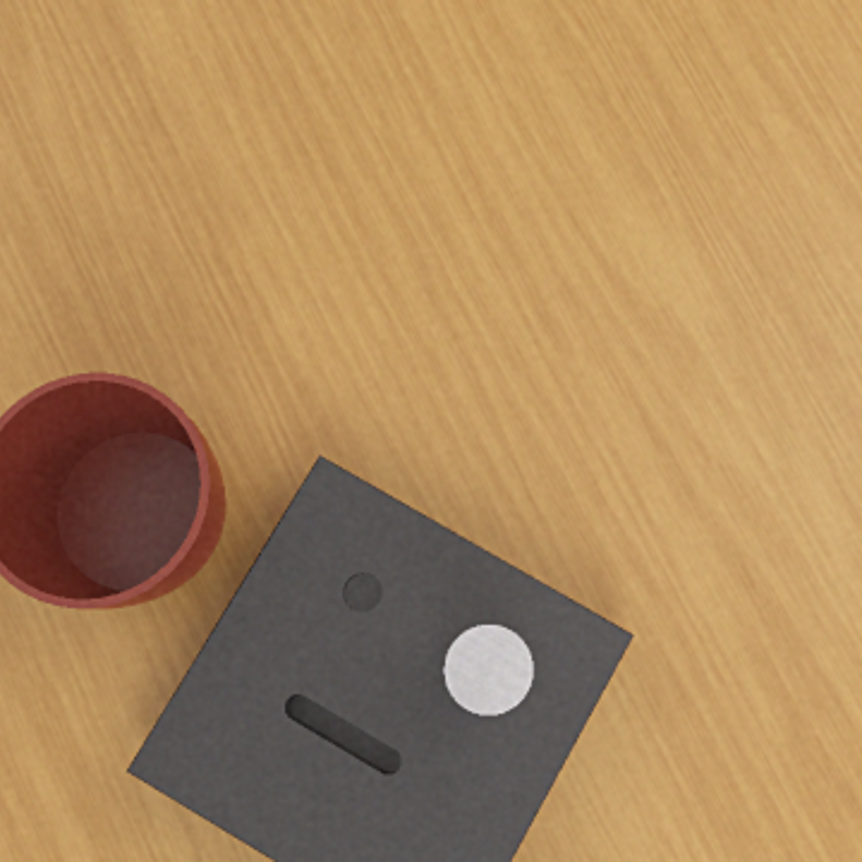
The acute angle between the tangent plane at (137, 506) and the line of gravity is 90°.
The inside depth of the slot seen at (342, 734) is 0.8 cm.
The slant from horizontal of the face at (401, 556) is 0°.
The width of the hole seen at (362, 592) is 0.8 cm.
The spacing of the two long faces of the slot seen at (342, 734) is 0.5 cm.
